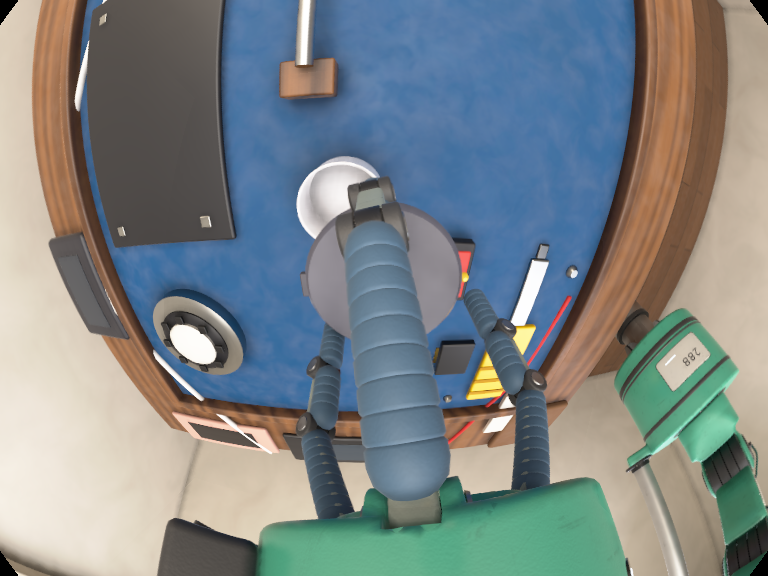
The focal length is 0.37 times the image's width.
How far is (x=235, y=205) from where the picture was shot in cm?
31.4

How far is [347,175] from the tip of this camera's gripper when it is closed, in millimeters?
186

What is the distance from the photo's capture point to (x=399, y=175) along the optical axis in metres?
0.308

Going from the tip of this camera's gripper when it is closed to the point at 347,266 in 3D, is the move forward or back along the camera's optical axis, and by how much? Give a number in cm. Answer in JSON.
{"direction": "back", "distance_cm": 11.2}

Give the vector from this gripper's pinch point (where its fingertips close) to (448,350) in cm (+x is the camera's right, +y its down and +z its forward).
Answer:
(10.0, 10.7, 27.7)

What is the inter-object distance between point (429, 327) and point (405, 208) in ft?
0.259

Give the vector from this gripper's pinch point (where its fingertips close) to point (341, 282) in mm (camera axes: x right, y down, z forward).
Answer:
(-33, -1, -9)

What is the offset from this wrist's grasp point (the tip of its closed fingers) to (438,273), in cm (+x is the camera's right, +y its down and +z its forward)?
(2.4, -0.6, -1.1)

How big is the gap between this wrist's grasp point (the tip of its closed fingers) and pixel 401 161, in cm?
18.9

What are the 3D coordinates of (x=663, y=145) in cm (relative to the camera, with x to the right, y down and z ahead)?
(48.7, -24.8, 26.6)

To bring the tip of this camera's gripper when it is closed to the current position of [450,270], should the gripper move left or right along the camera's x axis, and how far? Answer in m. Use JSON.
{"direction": "right", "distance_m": 0.032}

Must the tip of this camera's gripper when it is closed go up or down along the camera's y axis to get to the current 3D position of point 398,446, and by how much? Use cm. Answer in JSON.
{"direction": "down", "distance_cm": 2.8}

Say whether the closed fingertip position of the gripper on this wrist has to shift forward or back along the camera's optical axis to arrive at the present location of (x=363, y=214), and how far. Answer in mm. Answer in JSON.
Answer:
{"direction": "back", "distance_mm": 104}

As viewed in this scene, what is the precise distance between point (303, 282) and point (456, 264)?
9.4 cm

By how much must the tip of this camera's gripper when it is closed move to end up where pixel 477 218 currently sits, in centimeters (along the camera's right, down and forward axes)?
(11.3, -8.7, 16.6)

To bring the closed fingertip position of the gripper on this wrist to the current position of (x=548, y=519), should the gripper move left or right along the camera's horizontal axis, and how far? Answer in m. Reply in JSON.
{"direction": "right", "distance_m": 0.019}

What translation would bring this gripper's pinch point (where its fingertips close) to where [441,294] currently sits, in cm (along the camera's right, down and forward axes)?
(2.8, 0.7, -0.5)

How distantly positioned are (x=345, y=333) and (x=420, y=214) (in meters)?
0.090

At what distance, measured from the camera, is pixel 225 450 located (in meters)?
1.352

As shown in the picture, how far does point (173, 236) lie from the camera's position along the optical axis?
0.317 meters
